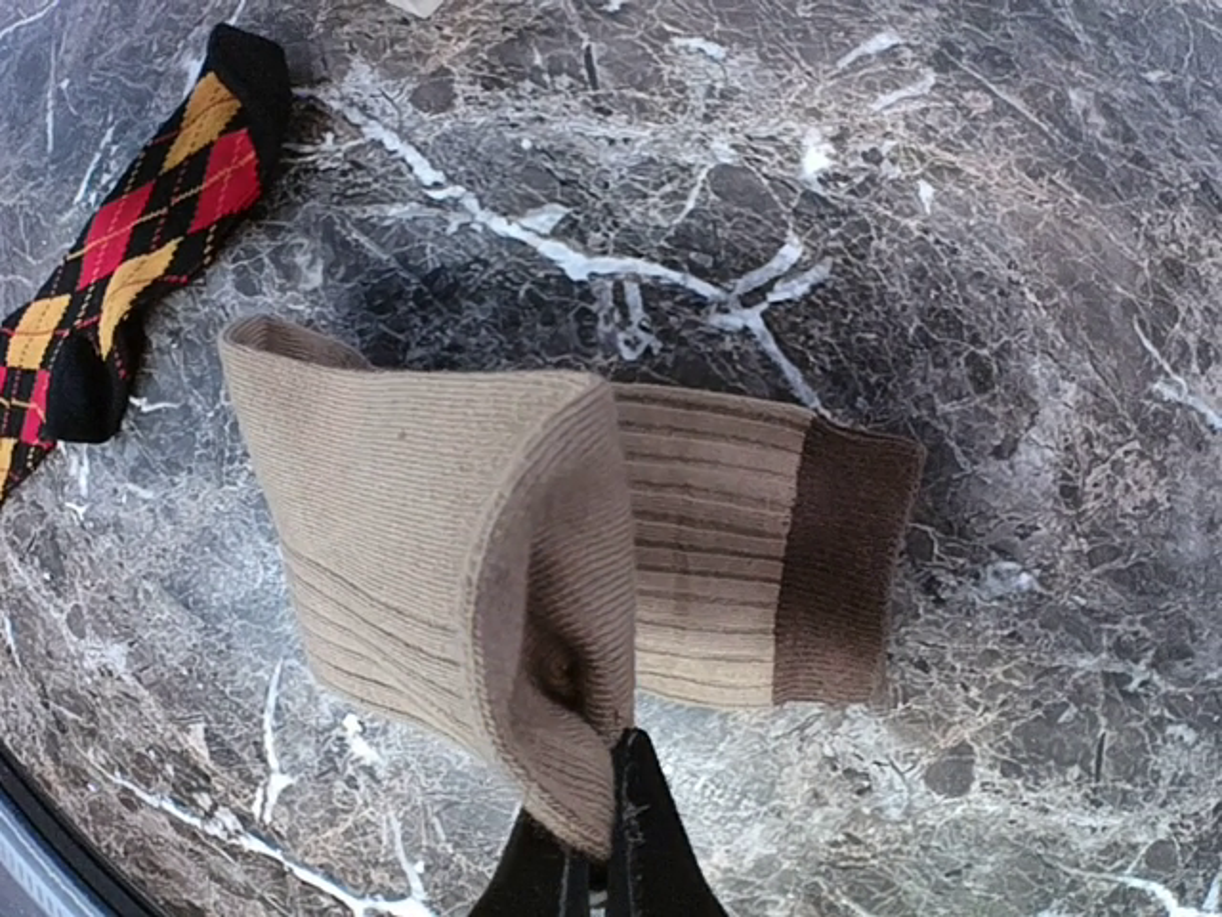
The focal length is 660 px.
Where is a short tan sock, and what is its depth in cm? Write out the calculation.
Position in the image: (770, 511)
Edge pixels: (721, 707), (772, 404)
Size in pixels = √((772 - 721)² + (707 - 404)²) = 307 px
Real size ≈ 7.7 cm
Distance = focal length · real size / size in pixels = 660 · 7.7 / 307 = 16.6 cm
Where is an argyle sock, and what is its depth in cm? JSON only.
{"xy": [69, 348], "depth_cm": 19.9}
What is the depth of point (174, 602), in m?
0.202
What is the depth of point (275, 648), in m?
0.191
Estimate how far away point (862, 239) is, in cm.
15.1
